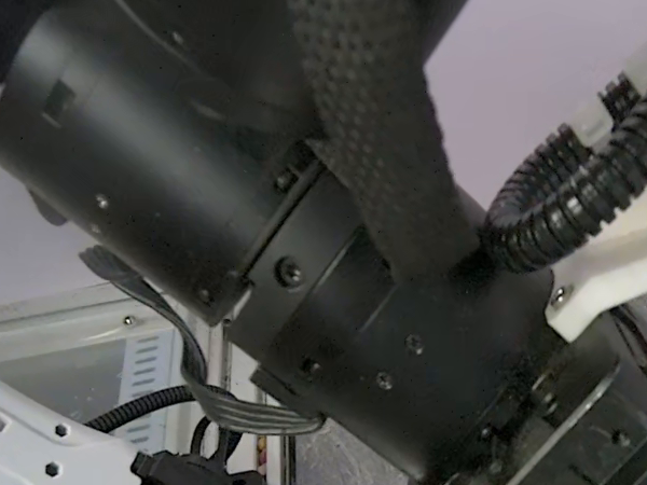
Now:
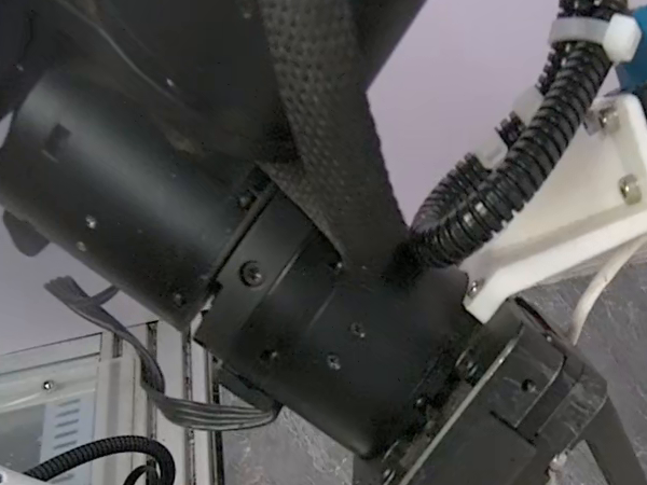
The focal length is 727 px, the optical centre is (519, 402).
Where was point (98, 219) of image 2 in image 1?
[110, 199]
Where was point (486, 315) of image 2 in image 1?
[574, 332]
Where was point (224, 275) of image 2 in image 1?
[257, 272]
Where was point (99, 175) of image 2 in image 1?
[102, 147]
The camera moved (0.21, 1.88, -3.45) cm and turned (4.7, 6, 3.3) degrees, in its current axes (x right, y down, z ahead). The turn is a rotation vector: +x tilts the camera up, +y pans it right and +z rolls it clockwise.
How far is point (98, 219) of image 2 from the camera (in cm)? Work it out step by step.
Match in image 1: (110, 199)
Lens distortion: small, but non-square pixels can throw off triangulation
Depth ~ 16.0 cm
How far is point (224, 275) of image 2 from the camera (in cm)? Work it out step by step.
Match in image 1: (257, 272)
Lens distortion: small, but non-square pixels can throw off triangulation
Depth ~ 16.7 cm
